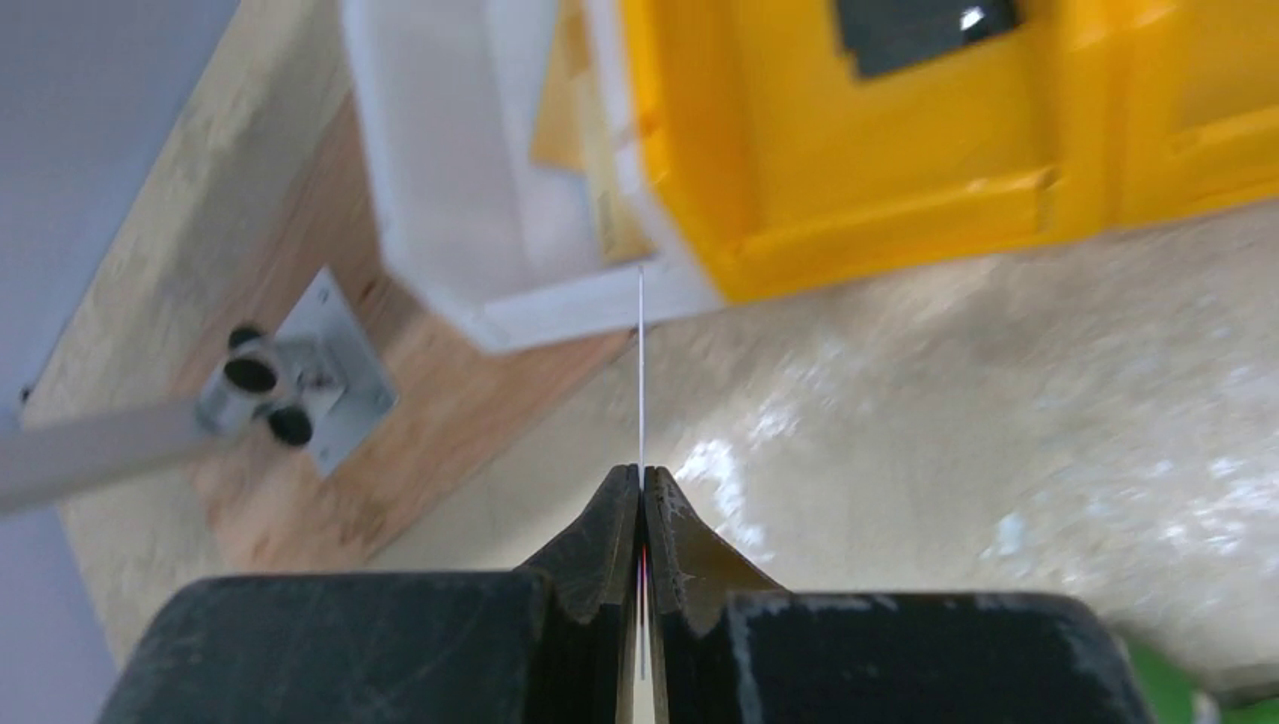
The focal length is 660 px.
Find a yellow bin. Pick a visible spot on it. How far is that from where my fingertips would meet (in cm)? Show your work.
Where the fingertips would meet: at (643, 487), depth ≈ 14.8 cm
Yellow bin: at (833, 177), depth ≈ 24.7 cm
Forward = object depth - fingertip depth = 24.7 - 14.8 = 9.9 cm
Right of the fingertips ≈ 7.0 cm
Down from the fingertips ≈ -9.9 cm
Distance = √(forward² + right² + down²) = √(9.9² + 7.0² + (-9.9)²) = 15.7 cm
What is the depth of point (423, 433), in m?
0.381
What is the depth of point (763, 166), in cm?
25.8
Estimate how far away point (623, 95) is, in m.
0.199
